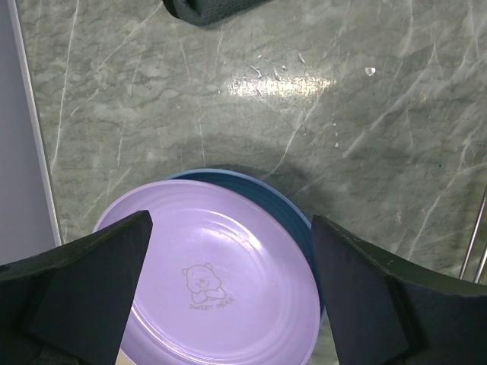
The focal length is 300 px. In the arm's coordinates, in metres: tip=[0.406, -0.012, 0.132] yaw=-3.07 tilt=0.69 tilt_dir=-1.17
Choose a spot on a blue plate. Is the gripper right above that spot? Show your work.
Blue plate: pixel (246, 185)
Going straight down, the gripper lands at: (265, 181)
Error right in the image ≈ -0.016 m
Error up in the image ≈ -0.005 m
Image right, in the arm's axes = (cos(yaw), sin(yaw)) = (cos(-3.07), sin(-3.07)) = (-0.997, -0.072)
Image up, in the arm's axes = (-sin(yaw), cos(yaw)) = (0.072, -0.997)
Move = error right * image right + error up * image up = -0.016 * (-0.997, -0.072) + (-0.005) * (0.072, -0.997) = (0.016, 0.006) m
Target = tip + move = (0.406, -0.012) + (0.016, 0.006) = (0.422, -0.006) m
Distance to move = sqrt(0.016^2 + 0.006^2) = 0.017 m
Lined up (within 0.02 m)? 0.017 < 0.02, so yes
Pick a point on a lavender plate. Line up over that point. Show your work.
Lavender plate: pixel (227, 292)
Going straight down, the gripper lands at: (265, 181)
Error right in the image ≈ -0.029 m
Error up in the image ≈ -0.097 m
Image right, in the arm's axes = (cos(yaw), sin(yaw)) = (cos(-3.07), sin(-3.07)) = (-0.997, -0.072)
Image up, in the arm's axes = (-sin(yaw), cos(yaw)) = (0.072, -0.997)
Move = error right * image right + error up * image up = -0.029 * (-0.997, -0.072) + (-0.097) * (0.072, -0.997) = (0.022, 0.099) m
Target = tip + move = (0.406, -0.012) + (0.022, 0.099) = (0.428, 0.087) m
Distance to move = sqrt(0.022^2 + 0.099^2) = 0.101 m
Lined up to begin with (within 0.02 m)? 0.101 >= 0.02, so no
